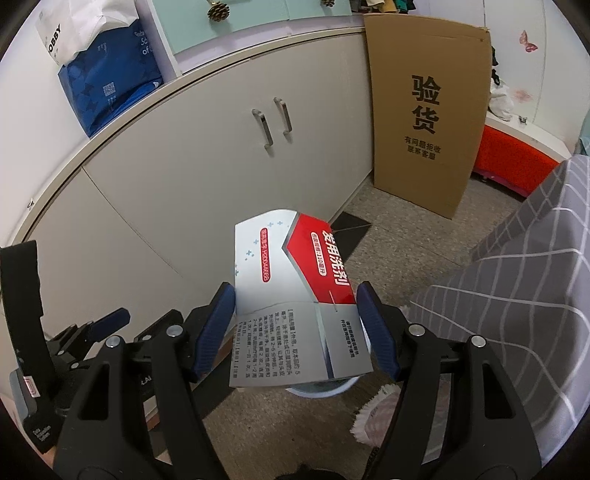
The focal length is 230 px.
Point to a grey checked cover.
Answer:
(516,295)

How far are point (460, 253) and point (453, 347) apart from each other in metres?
0.956

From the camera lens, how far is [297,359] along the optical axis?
0.087 meters

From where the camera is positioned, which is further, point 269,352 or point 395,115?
point 395,115

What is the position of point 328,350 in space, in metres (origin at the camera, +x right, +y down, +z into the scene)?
(0.014, 0.056, 0.092)

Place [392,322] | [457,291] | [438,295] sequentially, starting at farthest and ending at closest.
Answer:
1. [438,295]
2. [457,291]
3. [392,322]

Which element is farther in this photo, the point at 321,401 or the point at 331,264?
the point at 321,401

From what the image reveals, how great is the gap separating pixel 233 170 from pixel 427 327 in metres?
0.476

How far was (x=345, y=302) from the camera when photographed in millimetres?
114

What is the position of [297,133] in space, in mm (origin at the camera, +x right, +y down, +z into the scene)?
(2, -253, 576)

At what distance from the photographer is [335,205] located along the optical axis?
92.1 centimetres

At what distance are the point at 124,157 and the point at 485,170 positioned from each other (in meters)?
1.445

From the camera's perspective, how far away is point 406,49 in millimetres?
506

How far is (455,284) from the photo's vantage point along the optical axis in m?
0.220

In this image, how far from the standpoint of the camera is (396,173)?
3.100 feet

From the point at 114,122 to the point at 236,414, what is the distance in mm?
895

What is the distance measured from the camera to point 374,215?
39.31 inches

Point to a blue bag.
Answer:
[110, 88]

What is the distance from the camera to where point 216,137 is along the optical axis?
41.0 centimetres
